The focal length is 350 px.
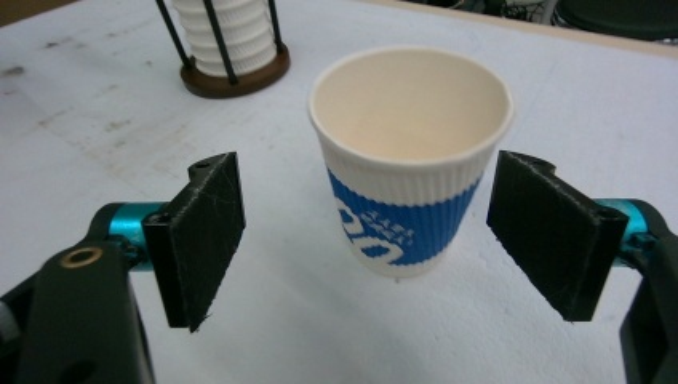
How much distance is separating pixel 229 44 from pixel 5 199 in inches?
7.87

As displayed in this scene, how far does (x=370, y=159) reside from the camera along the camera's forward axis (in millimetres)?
111

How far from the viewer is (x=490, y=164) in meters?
0.23

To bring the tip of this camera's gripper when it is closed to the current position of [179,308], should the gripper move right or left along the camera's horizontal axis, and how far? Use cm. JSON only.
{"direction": "left", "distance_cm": 4.3}

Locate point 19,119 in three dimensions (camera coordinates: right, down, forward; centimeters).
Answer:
(-29.3, -6.6, 31.7)

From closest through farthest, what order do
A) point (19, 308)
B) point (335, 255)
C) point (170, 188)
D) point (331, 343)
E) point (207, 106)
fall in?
point (19, 308) < point (331, 343) < point (335, 255) < point (170, 188) < point (207, 106)

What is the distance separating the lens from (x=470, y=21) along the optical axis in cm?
38.4

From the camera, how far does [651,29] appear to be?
0.79 m

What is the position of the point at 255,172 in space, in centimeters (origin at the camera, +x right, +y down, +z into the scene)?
(-5.9, -1.3, 24.3)

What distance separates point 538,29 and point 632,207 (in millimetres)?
358

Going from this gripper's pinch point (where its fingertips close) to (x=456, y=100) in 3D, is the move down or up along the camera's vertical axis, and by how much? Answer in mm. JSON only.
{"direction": "up", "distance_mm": 47}

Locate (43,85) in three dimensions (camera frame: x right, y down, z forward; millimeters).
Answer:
(-307, -110, 359)

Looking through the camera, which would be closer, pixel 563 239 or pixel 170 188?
pixel 563 239

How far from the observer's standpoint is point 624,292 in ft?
0.54

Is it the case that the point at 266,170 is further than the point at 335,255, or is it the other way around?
the point at 266,170

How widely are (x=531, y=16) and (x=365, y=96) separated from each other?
2033mm

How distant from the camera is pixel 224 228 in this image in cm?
9.4

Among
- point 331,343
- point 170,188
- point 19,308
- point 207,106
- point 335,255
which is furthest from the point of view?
point 207,106

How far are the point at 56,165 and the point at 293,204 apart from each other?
19.7cm

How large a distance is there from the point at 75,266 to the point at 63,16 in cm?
62.6

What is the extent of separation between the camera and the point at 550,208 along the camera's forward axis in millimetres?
83

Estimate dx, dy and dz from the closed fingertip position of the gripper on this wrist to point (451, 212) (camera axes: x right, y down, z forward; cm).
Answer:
(3.5, 0.2, 2.3)

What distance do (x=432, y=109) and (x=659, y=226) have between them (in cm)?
10.6

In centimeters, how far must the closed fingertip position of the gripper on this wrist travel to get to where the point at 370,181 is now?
1.3

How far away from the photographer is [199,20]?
280 millimetres

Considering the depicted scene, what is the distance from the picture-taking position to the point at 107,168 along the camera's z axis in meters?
0.26

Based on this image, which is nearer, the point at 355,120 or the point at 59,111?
the point at 355,120
